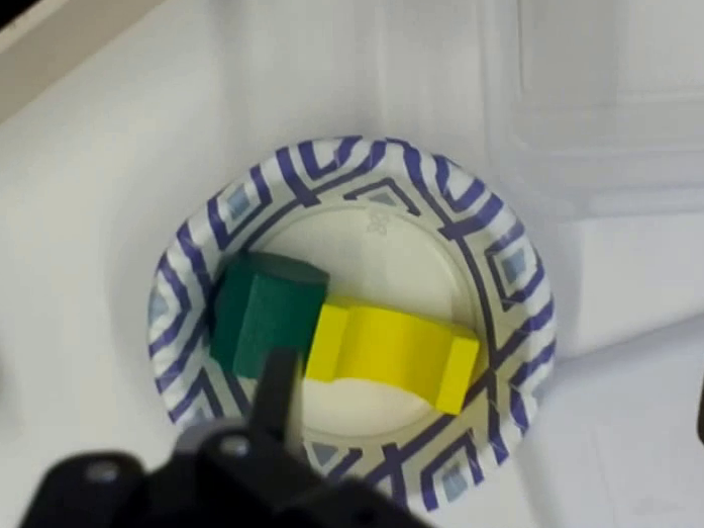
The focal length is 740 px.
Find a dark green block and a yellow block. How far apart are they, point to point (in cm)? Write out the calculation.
Dark green block: pixel (271, 294), depth ≈ 27.0 cm
Yellow block: pixel (401, 350), depth ≈ 28.5 cm
Gap in the image plane ≈ 5.3 cm
Depth gap = 28.5 − 27.0 = 1.5 cm
Straight-line distance = √(gap in the image plane² + depth gap²) = √(5.3² + 1.5²) = 5.5 cm
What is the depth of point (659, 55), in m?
0.278
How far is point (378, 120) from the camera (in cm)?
28.6
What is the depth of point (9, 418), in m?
0.317
